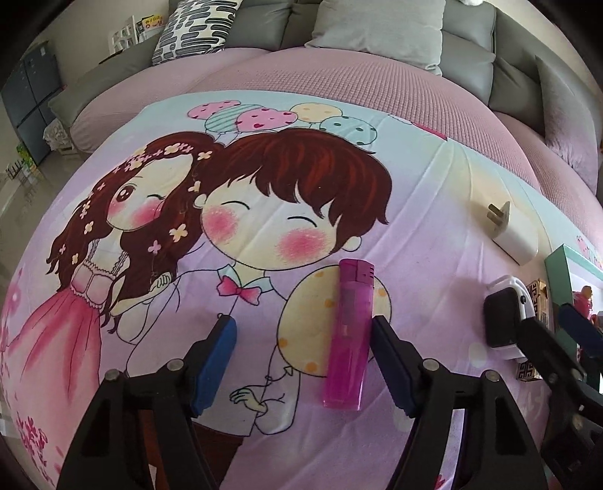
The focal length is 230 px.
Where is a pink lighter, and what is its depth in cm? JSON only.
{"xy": [349, 336], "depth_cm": 10.7}
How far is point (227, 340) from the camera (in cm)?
9.7
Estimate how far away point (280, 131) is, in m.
0.19
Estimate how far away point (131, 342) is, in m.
0.11
